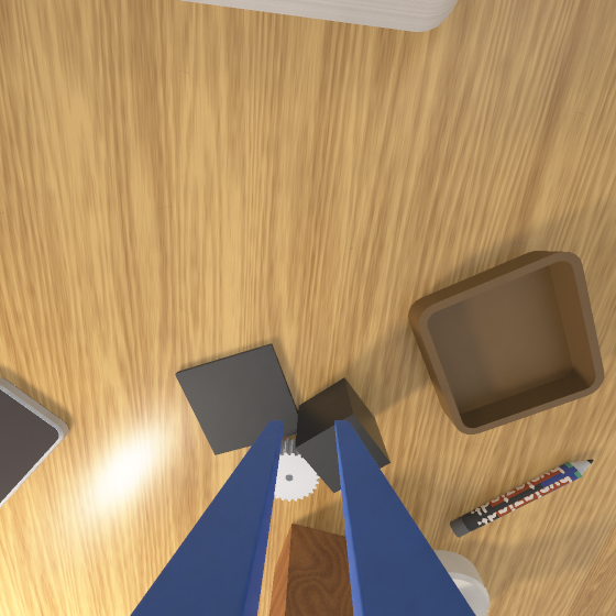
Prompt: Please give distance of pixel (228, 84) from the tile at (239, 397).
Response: 21.4 centimetres.

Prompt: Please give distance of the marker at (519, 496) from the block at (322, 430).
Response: 19.7 centimetres.

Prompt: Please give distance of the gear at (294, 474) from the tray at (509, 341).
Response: 19.6 centimetres.

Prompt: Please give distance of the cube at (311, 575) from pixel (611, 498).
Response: 27.2 centimetres.

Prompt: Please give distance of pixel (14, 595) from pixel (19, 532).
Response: 9.5 centimetres.

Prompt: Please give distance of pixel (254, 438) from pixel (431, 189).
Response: 23.0 centimetres.

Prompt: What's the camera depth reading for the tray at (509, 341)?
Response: 19.0 centimetres.

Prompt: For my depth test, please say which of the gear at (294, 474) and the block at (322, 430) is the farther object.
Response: The gear.

